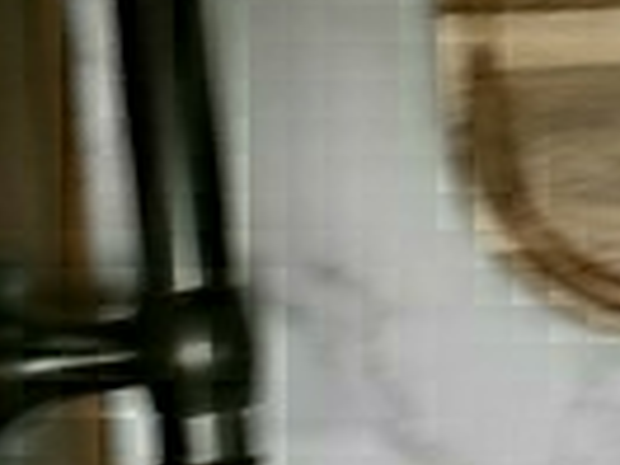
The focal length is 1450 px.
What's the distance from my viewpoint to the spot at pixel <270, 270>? around 0.412 m
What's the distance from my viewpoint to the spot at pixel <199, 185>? around 0.329 m
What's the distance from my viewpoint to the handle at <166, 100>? around 0.328 m
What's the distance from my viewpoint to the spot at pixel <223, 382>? around 0.328 m
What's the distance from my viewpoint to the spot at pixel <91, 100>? around 0.417 m
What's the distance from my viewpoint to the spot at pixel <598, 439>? around 0.397 m
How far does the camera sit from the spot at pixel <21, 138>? around 0.383 m
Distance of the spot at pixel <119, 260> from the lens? around 0.419 m
